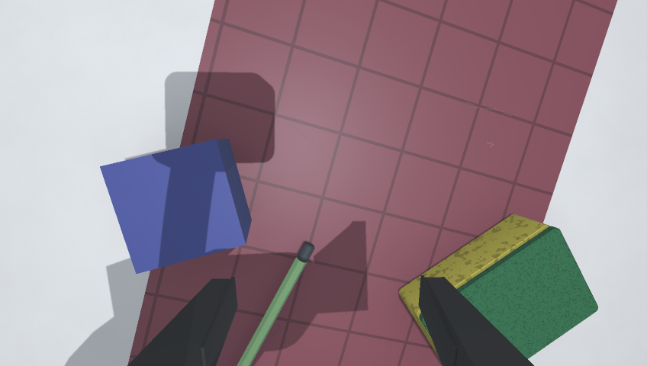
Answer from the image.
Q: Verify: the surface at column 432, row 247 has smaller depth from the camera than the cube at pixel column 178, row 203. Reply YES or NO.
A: NO
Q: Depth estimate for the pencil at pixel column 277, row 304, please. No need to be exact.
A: 22 centimeters
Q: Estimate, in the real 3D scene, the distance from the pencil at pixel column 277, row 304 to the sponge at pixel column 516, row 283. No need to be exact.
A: 14 centimeters
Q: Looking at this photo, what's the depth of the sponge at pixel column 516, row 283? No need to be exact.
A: 20 centimeters
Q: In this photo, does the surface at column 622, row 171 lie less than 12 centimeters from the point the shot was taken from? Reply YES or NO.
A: NO
